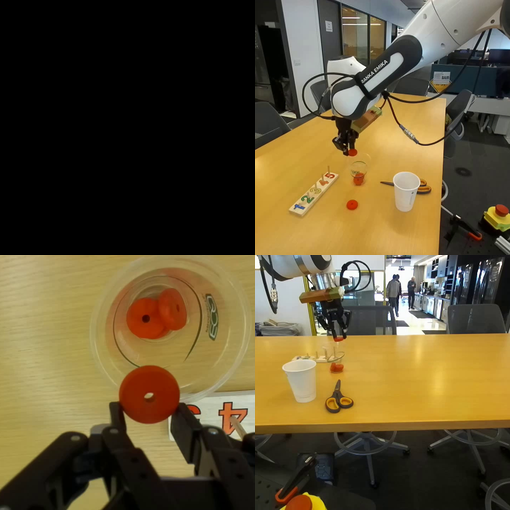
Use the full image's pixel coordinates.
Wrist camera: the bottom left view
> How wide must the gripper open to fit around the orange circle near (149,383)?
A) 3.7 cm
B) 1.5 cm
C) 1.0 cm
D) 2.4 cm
A) 3.7 cm
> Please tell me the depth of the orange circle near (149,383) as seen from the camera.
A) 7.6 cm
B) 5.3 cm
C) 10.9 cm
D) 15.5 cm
D) 15.5 cm
